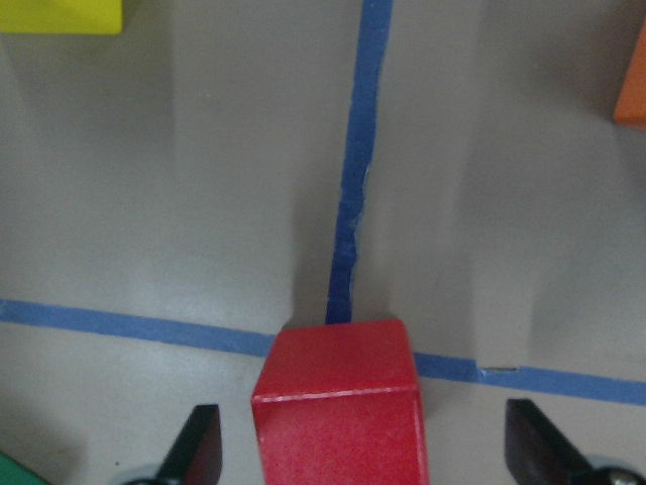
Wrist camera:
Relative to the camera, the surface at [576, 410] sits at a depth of 0.18 meters.
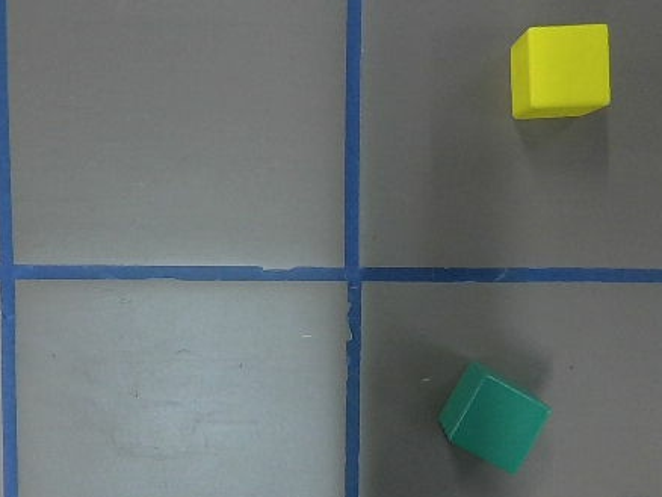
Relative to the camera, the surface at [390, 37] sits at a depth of 0.48 meters.
